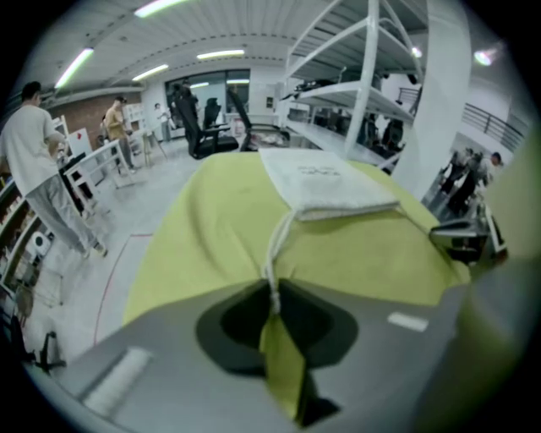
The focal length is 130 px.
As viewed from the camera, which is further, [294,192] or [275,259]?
[294,192]

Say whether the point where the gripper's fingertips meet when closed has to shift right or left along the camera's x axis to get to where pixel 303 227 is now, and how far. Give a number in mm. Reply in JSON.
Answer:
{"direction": "right", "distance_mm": 34}

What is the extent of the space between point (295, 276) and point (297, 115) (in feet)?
17.97

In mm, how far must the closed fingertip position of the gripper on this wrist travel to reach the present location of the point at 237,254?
50

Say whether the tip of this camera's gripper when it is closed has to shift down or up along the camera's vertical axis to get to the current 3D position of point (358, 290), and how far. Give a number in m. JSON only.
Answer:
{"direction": "down", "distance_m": 0.022}

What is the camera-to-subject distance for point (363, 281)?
0.11 m

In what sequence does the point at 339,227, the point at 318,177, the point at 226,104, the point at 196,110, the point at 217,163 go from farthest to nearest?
the point at 226,104
the point at 196,110
the point at 217,163
the point at 318,177
the point at 339,227

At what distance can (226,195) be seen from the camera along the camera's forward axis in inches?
7.93

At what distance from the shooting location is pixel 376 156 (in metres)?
0.84

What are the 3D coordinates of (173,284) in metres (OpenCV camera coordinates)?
(-0.095, 0.065, 0.097)

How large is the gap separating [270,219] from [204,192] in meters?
0.13

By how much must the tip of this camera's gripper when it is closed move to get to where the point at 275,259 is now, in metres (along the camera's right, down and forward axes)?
(-0.004, -0.010, 0.019)

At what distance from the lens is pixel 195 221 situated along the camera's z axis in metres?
0.16

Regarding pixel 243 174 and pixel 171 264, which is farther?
pixel 243 174

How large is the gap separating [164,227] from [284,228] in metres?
0.16

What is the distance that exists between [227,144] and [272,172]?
1.25 metres

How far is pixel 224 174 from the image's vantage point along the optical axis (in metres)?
0.25

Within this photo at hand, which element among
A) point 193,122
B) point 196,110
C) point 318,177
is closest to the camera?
point 318,177

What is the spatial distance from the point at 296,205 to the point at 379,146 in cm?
157.9

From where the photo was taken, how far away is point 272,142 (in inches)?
43.53

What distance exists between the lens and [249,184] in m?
0.23

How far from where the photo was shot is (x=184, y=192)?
20.2 cm

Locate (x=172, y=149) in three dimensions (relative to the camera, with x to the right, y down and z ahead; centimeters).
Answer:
(-276.1, -191.9, 277.7)

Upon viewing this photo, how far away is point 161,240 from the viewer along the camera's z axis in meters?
0.13

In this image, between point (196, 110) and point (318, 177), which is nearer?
point (318, 177)

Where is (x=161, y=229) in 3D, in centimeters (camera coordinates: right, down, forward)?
(-15.0, 1.6, 14.0)

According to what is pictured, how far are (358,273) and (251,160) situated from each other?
0.32 m
